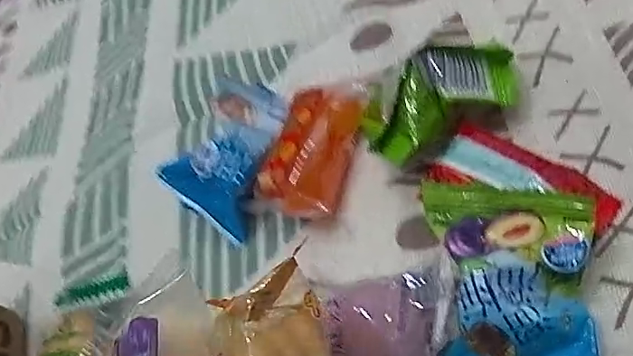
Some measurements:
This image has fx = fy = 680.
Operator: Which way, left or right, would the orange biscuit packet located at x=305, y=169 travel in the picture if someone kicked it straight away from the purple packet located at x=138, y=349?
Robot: right
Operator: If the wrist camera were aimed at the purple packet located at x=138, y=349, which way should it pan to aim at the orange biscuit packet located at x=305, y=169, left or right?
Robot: right
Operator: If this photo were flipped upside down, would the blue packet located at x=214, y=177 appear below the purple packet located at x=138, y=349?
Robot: yes
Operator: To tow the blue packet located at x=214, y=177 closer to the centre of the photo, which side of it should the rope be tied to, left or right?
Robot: right
